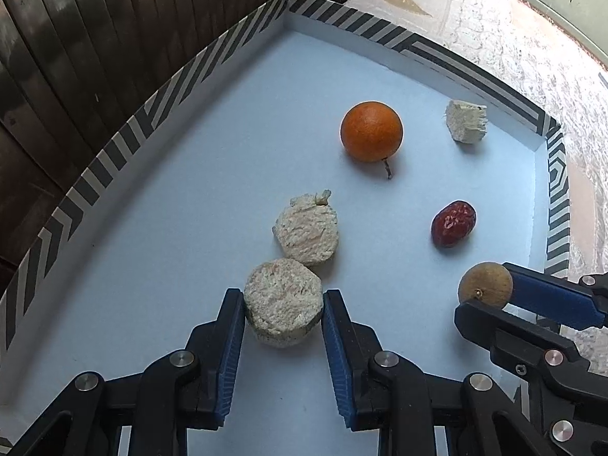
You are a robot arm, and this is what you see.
Please work out how wide the matching pale chunk is. -> The width across the matching pale chunk works out to 27 millimetres.
What depth does the camera see the pale crumbly puck at? -> The pale crumbly puck lies at roughly 112 millimetres from the camera.
Say the depth of the matching pale chunk. -> Measured from the camera, the matching pale chunk is 134 millimetres away.
How far is the striped tray at pixel (x=120, y=135) from the pale crumbly puck at pixel (x=283, y=309)? -> The distance separating the striped tray and the pale crumbly puck is roughly 106 millimetres.
